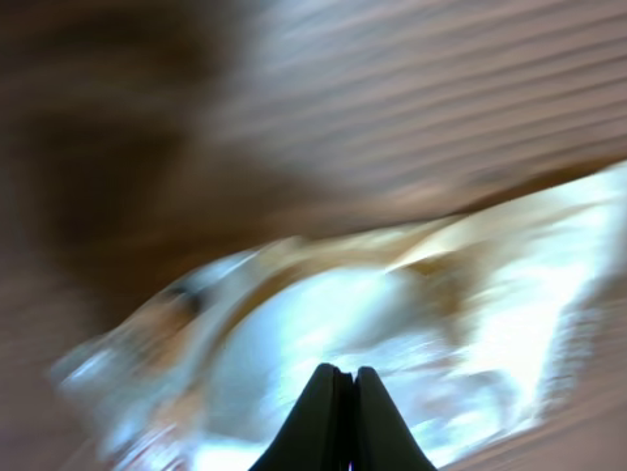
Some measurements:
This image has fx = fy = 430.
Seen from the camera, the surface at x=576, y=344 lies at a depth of twenty-two centimetres.
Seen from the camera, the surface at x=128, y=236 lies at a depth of fourteen centimetres.
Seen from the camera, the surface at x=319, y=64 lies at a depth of twelve centimetres.
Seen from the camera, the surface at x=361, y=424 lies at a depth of seven centimetres.
